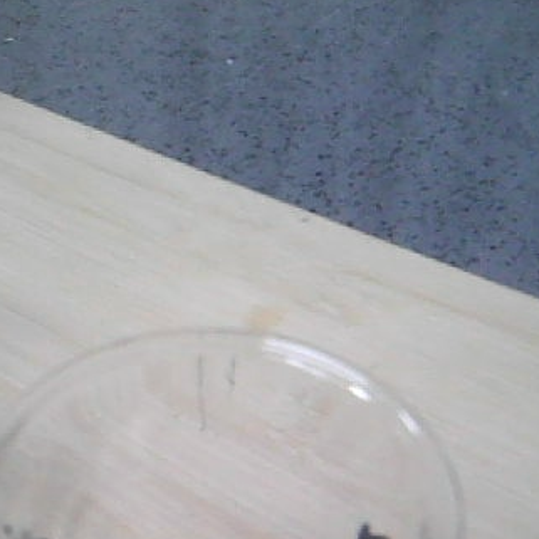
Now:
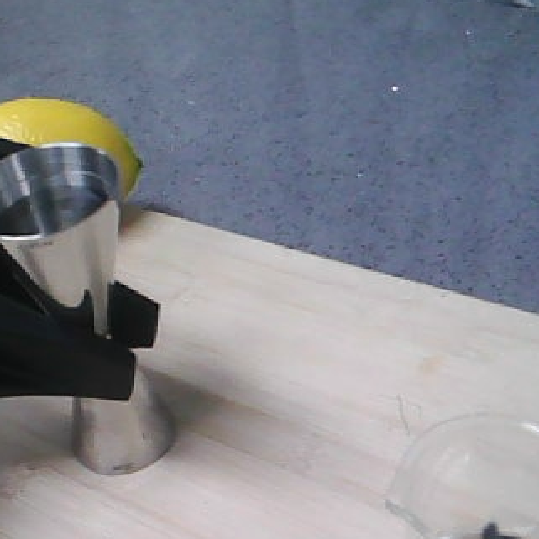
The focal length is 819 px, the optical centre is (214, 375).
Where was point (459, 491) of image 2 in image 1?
[265, 535]
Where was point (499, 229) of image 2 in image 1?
[404, 150]
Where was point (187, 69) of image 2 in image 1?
out of view
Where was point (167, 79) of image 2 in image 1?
out of view
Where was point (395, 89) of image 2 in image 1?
out of view
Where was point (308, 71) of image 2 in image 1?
out of view
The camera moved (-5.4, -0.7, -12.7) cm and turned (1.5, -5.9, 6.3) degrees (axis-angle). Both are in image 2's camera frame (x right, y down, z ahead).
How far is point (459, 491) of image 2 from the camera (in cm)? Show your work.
Same point in image 1: (265, 535)
Lens distortion: small
Without the rotation = (265, 535) rotated by (-1.5, 5.9, -6.3) degrees = (370, 548)
Parallax in x = 370 - 459 = -89 px
Pixels from centre = 370 - 214 = 156 px
Depth = (focal length * move right - pixels from centre * move ahead) / parallax = (819 * (-5.4) - 156 * (-12.7)) / (-89) = (-4422.6 - (-1981.2)) / (-89) = -2441.4 / (-89) = 27.4 cm
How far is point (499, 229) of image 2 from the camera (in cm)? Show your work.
Same point in image 1: (404, 150)
Lens distortion: small
Without the rotation = (404, 150) rotated by (-1.5, 5.9, -6.3) degrees = (468, 142)
Parallax in y = 142 - 229 = -87 px
Pixels from centre = 142 - 375 = -233 px
Depth = (focal length * move down - pixels from centre * move ahead) / parallax = (819 * (-0.7) - (-233) * (-12.7)) / (-87) = (-573.3 - 2959.1) / (-87) = -3532.4 / (-87) = 40.6 cm
